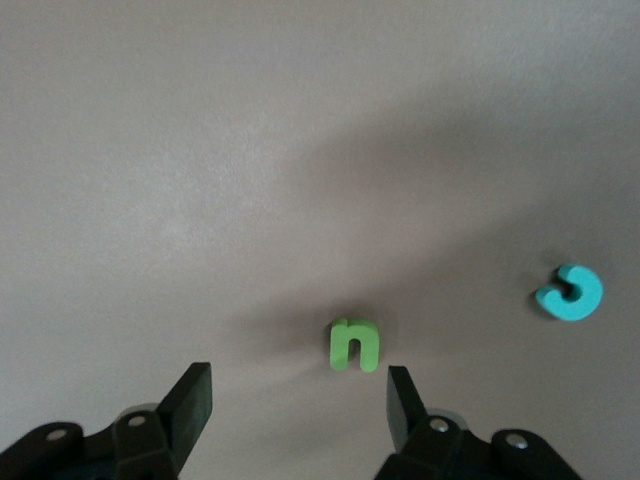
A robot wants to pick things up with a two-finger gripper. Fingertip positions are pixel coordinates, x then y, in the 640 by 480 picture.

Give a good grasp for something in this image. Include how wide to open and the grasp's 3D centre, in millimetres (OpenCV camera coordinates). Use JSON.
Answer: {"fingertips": [[534, 263], [600, 318]], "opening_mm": 42, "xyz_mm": [114, 22, 179]}

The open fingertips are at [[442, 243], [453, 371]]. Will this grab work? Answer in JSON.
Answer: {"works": false, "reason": "misses"}

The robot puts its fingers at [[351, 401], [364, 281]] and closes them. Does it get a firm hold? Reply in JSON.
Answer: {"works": true}

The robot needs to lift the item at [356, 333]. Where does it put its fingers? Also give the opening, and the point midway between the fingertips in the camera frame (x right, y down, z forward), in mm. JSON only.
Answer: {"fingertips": [[307, 341], [400, 345]], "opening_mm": 45, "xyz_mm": [15, 49, 191]}

